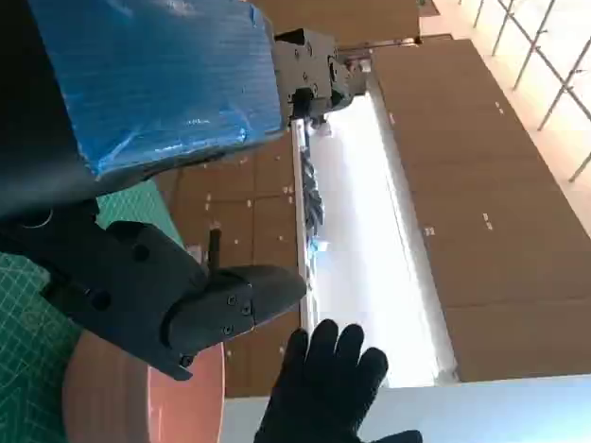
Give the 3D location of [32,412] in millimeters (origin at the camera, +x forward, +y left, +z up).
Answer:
(258, 186, -135)

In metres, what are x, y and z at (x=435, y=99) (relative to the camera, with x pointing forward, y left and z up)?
(2.793, -1.055, 0.920)

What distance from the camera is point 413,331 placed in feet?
6.80

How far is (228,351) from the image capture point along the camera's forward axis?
5.750 feet

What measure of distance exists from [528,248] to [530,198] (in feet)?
1.18

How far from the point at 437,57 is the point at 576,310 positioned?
224.4cm

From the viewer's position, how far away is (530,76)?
3082mm

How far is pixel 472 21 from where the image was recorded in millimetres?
3579

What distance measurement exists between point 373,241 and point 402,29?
1941mm

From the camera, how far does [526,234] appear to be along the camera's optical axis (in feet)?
6.73

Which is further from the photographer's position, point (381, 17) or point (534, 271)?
point (381, 17)

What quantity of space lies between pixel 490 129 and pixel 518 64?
43.73 inches

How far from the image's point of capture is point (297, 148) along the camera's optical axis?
2.58m

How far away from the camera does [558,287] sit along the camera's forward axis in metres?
1.86

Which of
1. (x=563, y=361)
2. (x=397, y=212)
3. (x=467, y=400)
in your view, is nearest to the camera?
(x=467, y=400)

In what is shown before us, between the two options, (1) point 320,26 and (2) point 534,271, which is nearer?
(2) point 534,271

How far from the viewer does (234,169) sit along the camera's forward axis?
8.112 ft

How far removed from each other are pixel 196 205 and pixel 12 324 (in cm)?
210.5

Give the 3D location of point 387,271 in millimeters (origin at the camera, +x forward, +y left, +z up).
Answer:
(2298, -567, -311)

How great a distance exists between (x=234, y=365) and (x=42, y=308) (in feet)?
5.14

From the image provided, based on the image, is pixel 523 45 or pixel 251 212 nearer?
pixel 251 212

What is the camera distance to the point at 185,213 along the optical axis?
7.429 ft

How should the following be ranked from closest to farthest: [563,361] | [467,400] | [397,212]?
[467,400], [563,361], [397,212]
